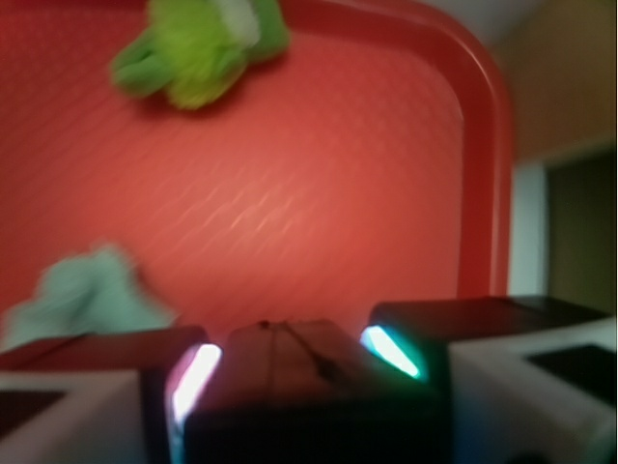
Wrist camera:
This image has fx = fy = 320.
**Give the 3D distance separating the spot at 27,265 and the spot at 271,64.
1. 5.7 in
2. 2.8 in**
1. 5.7 in

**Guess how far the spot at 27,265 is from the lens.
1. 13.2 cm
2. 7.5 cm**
1. 13.2 cm

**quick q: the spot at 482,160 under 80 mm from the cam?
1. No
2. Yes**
1. No

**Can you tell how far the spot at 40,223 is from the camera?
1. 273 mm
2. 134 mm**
2. 134 mm

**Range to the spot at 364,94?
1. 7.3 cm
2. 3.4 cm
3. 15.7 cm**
3. 15.7 cm

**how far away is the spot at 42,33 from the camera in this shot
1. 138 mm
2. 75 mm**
1. 138 mm

